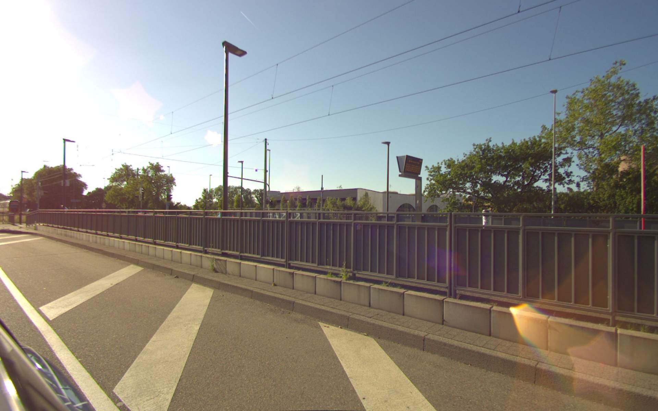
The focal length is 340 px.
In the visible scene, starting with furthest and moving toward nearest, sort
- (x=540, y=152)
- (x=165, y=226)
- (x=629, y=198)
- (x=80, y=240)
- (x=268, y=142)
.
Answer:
(x=268, y=142) > (x=540, y=152) > (x=629, y=198) > (x=80, y=240) > (x=165, y=226)

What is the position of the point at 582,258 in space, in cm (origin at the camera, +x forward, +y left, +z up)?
(312, -235, -48)

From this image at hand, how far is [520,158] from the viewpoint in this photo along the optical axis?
2757 centimetres

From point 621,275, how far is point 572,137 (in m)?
26.8

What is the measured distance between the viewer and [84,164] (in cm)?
3406

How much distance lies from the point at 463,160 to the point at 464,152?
1.20 meters

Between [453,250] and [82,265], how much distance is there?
30.6ft

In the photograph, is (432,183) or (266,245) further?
(432,183)

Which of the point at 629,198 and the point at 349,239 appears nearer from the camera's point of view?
the point at 349,239

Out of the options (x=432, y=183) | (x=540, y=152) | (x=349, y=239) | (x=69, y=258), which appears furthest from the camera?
(x=432, y=183)

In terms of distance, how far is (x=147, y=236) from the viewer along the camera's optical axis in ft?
32.5

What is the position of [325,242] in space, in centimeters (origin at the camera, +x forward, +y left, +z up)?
(521, -3, -56)

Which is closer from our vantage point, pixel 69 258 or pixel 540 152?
pixel 69 258

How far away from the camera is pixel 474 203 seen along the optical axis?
92.8ft

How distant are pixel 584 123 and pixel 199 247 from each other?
32.2m

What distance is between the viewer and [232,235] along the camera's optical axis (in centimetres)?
699

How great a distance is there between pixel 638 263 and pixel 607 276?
0.80ft

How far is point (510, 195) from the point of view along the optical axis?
3226cm

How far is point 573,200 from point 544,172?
807 centimetres

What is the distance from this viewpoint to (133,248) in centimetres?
1022

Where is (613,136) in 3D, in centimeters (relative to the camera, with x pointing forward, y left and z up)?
(2237, -1897, 433)

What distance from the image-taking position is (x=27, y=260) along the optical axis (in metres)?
9.79

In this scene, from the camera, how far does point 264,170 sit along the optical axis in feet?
162
